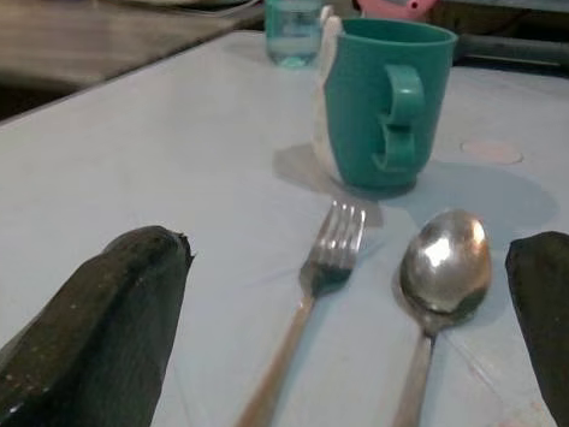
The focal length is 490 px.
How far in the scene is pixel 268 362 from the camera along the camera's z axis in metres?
0.182

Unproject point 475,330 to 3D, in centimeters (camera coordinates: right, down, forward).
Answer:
(7.9, 4.8, 19.8)

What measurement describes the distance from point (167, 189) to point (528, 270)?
0.240 m

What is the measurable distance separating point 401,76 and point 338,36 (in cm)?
4.0

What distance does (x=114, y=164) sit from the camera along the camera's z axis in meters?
0.329

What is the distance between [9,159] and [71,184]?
62 millimetres

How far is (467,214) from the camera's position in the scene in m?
0.235

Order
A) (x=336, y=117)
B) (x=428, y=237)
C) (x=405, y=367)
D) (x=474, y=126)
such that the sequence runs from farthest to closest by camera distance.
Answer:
(x=474, y=126) → (x=336, y=117) → (x=428, y=237) → (x=405, y=367)

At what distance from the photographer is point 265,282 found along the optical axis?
22.3cm

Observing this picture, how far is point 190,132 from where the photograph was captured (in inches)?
14.95

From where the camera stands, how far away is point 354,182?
290 mm

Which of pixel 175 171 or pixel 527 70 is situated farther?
pixel 527 70

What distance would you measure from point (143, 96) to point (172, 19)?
35.6 centimetres

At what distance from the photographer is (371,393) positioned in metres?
0.170

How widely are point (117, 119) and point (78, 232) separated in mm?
171

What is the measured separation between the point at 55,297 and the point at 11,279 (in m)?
0.179

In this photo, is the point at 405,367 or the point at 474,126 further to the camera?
the point at 474,126

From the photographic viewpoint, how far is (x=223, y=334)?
0.639ft

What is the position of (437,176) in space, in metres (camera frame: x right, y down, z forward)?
(0.102, -0.025, 0.324)

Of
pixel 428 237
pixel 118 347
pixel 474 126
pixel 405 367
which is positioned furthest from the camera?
pixel 474 126

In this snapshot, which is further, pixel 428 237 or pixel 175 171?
pixel 175 171

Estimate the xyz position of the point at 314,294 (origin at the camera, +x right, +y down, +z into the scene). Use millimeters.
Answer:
(13, 35, 215)

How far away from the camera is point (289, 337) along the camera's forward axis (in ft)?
0.633
